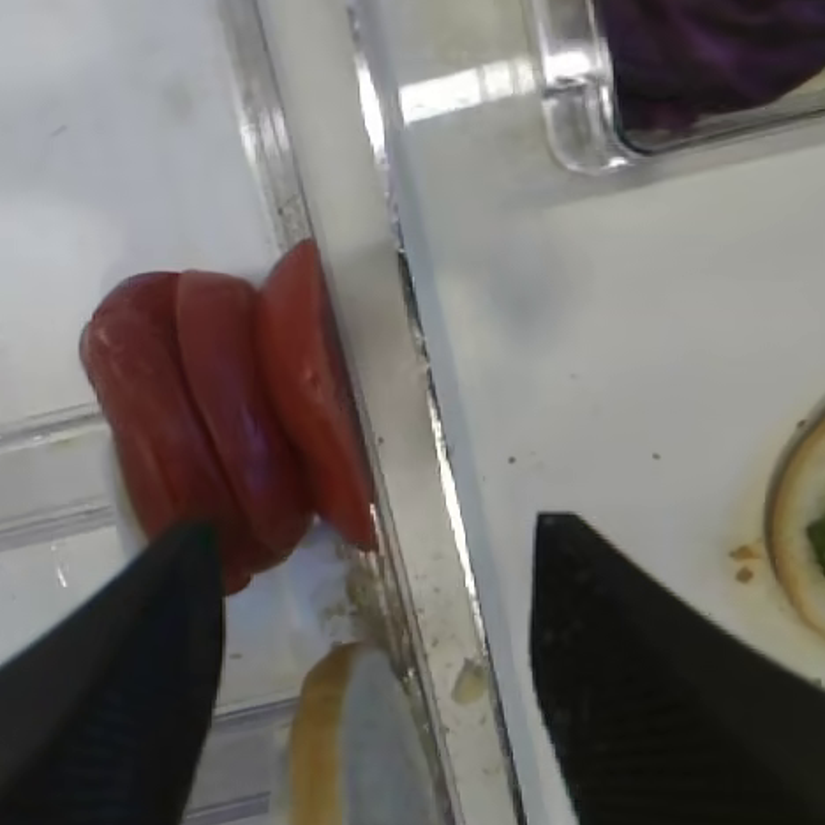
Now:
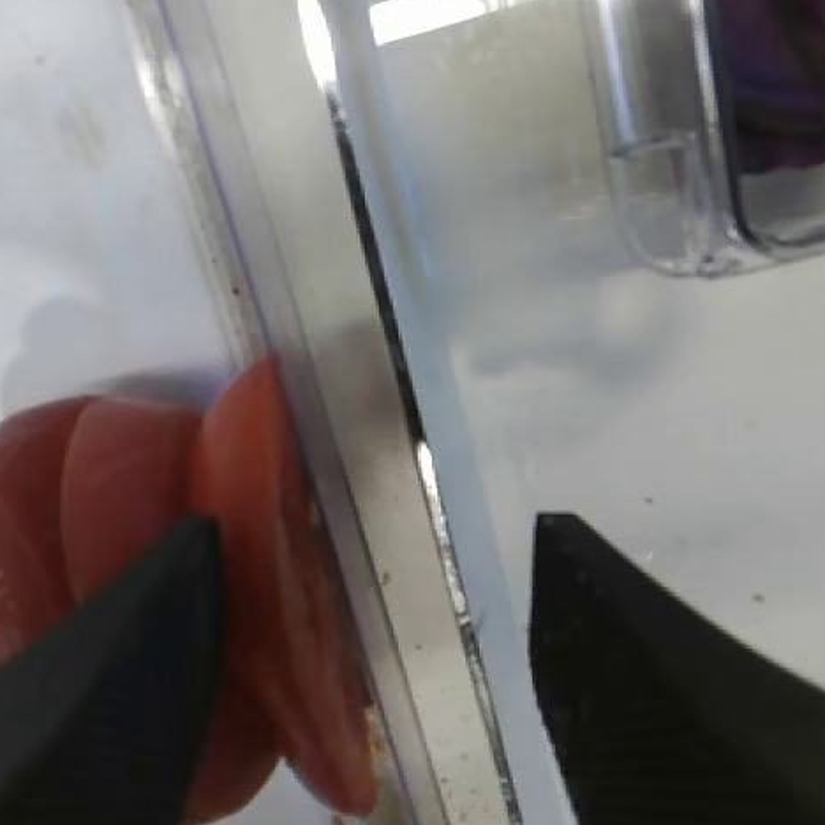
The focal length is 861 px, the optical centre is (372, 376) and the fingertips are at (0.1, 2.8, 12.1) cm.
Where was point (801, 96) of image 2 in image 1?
[660, 71]
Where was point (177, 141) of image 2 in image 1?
[245, 104]
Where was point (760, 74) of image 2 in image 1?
[634, 57]
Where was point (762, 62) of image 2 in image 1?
[635, 48]
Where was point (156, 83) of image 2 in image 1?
[233, 63]
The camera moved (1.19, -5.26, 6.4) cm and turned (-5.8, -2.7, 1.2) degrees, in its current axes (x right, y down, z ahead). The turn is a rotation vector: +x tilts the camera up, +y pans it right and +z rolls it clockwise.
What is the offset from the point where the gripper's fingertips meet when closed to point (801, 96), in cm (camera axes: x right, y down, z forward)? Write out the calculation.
Same point in image 1: (660, 71)
Lens distortion: small
With the camera's turn undone = (660, 71) rotated by (5.8, 2.7, -1.2) degrees = (712, -44)
Shift in y = -44 - 96 = -140 px
Pixels from centre = -44 - 376 = -420 px
Depth = (focal length × move down - pixels from centre × move ahead) / shift = (861 × (-5.26) - (-420) × 6.4) / (-140) = (-4528.86 - (-2688)) / (-140) = -1840.86 / (-140) = 13.1 cm
Right of the camera = (x - centre x) × depth / focal length = (801 - 372) × 13.1 / 861 = 6.5 cm
Down from the camera = (y - centre y) × depth / focal length = (96 - 376) × 13.1 / 861 = -4.3 cm
Offset = (right, down, depth) - fingertips = (6.5, -4.3, 13.1) - (0.1, 2.8, 12.1) = (6.4, -7.1, 1.0) cm
Between the fingers? no
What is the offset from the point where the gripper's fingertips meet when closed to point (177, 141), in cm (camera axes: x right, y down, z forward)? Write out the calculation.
Same point in image 1: (245, 104)
Lens distortion: small
With the camera's turn undone = (245, 104) rotated by (5.8, 2.7, -1.2) degrees = (275, 9)
Shift in y = 9 - 141 = -132 px
Pixels from centre = 9 - 376 = -367 px
Depth = (focal length × move down - pixels from centre × move ahead) / shift = (861 × (-5.26) - (-367) × 6.4) / (-132) = (-4528.86 - (-2348.8)) / (-132) = -2180.06 / (-132) = 16.5 cm
Right of the camera = (x - centre x) × depth / focal length = (177 - 372) × 16.5 / 861 = -3.7 cm
Down from the camera = (y - centre y) × depth / focal length = (141 - 376) × 16.5 / 861 = -4.5 cm
Offset = (right, down, depth) - fingertips = (-3.7, -4.5, 16.5) - (0.1, 2.8, 12.1) = (-3.8, -7.3, 4.4) cm
Between the fingers? no
